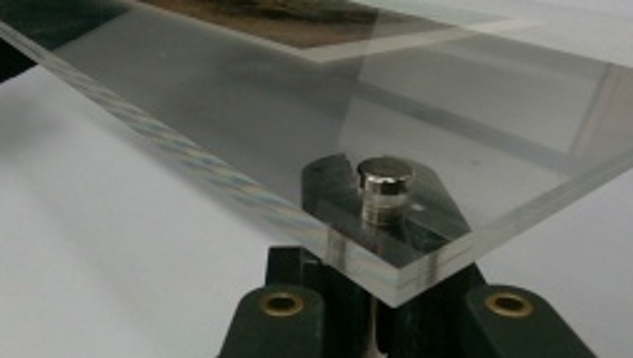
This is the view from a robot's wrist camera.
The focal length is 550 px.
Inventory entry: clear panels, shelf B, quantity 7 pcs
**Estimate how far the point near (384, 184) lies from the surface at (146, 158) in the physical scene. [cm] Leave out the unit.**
20.7

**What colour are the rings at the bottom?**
The rings are a brassy gold colour.

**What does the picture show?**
A corner of a thick clear sheet with a shiny metal fastener in it, above dark gripper parts and a white surface.

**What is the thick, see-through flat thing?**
A clear plastic or glass panel.

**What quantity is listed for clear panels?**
The listed quantity is 7 pcs.

